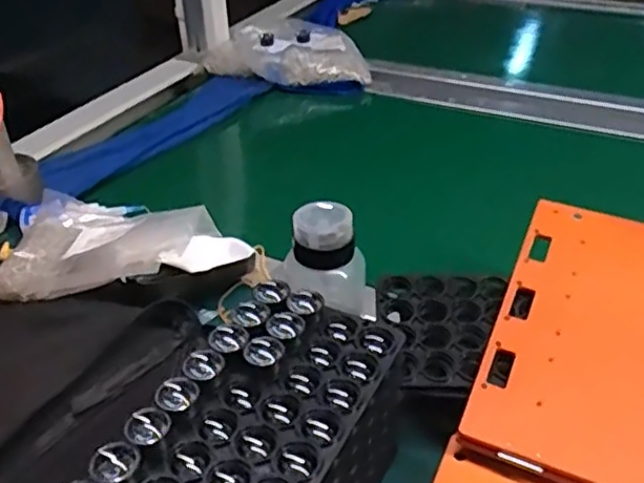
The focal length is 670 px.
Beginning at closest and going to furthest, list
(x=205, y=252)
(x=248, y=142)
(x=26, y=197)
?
(x=205, y=252)
(x=26, y=197)
(x=248, y=142)

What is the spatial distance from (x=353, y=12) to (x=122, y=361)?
38.10 inches

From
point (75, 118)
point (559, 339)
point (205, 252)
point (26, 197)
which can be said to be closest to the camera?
point (559, 339)

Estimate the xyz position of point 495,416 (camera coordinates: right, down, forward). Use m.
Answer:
(0.105, 0.105, 0.405)

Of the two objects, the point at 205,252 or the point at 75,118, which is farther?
the point at 75,118

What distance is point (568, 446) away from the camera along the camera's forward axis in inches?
15.32

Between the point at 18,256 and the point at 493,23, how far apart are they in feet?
3.56

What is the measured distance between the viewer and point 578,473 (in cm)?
37.8

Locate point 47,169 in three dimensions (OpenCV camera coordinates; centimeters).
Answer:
(-30.7, -8.0, 75.0)

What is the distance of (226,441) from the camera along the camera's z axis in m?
0.34

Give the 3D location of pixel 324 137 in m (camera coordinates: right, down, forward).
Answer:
(0.003, -0.155, 0.997)

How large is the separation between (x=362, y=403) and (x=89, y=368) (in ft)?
0.71

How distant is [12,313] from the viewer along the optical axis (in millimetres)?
508

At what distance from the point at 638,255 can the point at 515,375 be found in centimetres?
15.2

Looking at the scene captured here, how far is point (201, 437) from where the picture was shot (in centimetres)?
33.9

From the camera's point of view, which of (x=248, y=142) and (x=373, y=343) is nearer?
(x=373, y=343)

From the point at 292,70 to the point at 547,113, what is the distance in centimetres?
35.5

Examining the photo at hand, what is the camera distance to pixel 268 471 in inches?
12.75

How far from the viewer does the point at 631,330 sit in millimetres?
448

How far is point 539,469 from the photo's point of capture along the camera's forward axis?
0.38m

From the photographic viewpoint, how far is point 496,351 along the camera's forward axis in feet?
1.44

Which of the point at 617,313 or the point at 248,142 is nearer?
the point at 617,313

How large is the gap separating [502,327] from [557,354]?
0.127 ft
